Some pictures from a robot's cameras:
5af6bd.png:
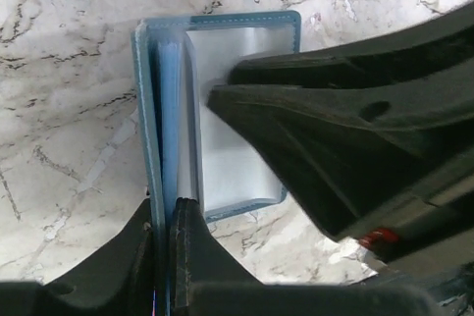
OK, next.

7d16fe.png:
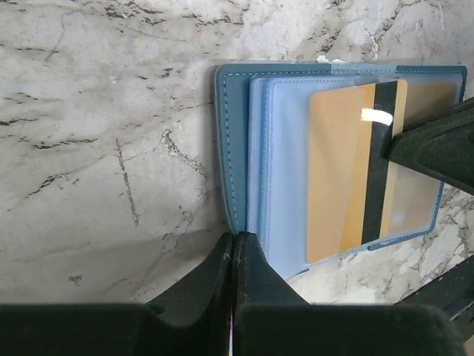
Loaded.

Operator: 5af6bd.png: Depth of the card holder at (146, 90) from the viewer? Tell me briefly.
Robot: Estimated at 11.4cm.
